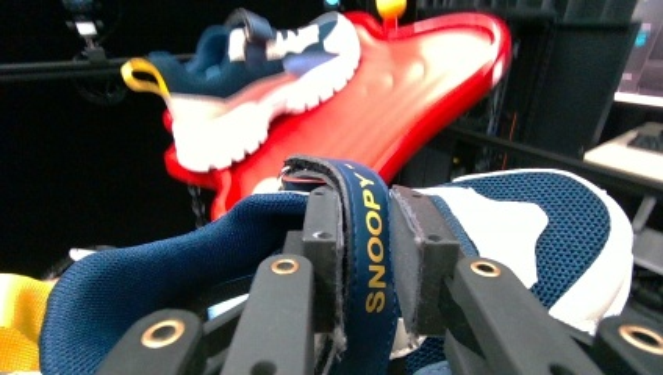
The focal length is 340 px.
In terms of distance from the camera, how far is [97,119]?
3.585ft

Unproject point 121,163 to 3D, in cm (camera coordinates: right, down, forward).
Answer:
(-73.2, -8.3, 117.9)

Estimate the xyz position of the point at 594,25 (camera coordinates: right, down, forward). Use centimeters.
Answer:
(110.5, -67.6, 141.2)

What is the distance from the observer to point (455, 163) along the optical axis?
1673mm

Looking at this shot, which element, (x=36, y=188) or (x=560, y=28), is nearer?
(x=36, y=188)

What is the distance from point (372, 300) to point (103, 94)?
1.268 meters

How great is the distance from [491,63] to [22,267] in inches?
58.60

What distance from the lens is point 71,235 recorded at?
117.3cm

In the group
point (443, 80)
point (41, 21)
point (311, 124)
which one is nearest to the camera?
point (443, 80)

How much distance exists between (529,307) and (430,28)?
341mm

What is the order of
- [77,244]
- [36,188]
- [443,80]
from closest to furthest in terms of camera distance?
[443,80] → [36,188] → [77,244]

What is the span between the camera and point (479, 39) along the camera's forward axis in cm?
29.8

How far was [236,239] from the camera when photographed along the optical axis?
0.429 ft

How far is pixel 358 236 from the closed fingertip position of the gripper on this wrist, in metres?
0.022

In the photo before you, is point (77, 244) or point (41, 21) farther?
point (77, 244)

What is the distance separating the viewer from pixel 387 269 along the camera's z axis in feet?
0.308

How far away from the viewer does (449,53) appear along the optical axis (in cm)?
30.4

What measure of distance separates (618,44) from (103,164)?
200.4 centimetres

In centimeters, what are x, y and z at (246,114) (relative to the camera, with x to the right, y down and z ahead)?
(-7.8, -6.6, 31.2)

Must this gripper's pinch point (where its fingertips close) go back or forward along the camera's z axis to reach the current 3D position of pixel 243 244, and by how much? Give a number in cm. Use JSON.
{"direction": "forward", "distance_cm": 2.1}

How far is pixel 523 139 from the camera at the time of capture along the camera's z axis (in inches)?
69.52

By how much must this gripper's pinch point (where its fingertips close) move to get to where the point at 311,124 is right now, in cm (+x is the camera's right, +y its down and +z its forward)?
(-2.7, -6.6, 20.9)

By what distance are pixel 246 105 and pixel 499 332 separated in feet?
0.967

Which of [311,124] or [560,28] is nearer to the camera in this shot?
[311,124]

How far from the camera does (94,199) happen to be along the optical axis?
117.4 cm

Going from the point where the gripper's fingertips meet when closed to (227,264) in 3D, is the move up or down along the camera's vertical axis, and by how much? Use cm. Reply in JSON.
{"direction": "down", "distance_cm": 2.3}

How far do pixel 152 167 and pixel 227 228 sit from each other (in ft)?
4.193
